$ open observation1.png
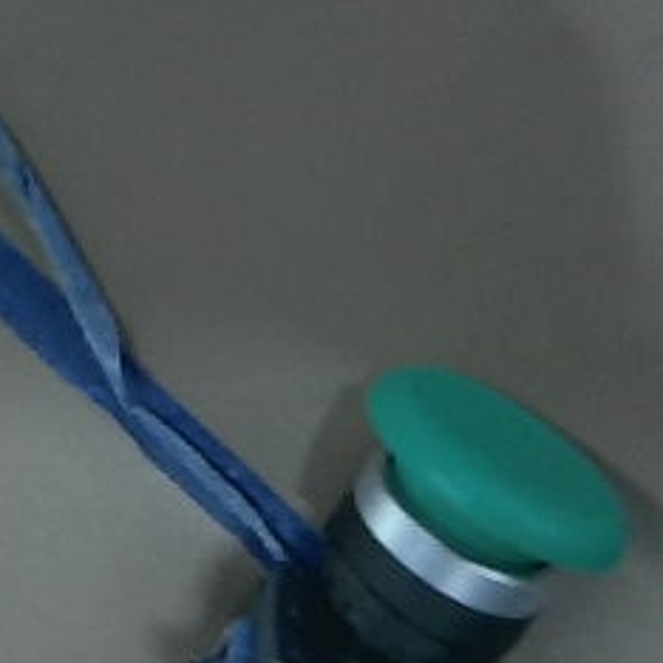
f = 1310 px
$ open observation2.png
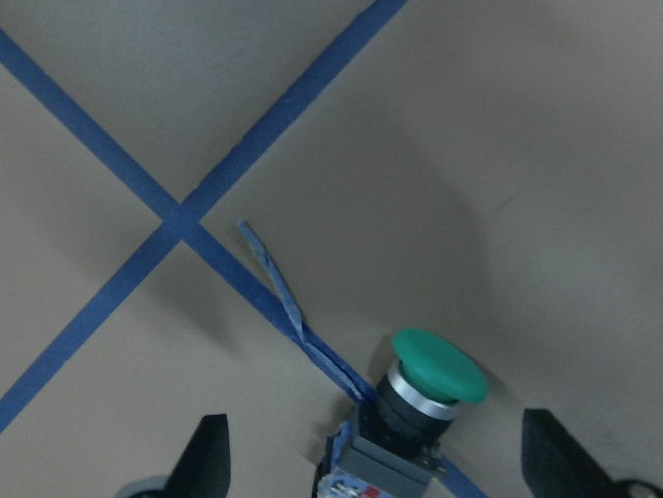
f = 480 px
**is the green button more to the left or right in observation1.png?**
Right

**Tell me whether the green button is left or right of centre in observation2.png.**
Right

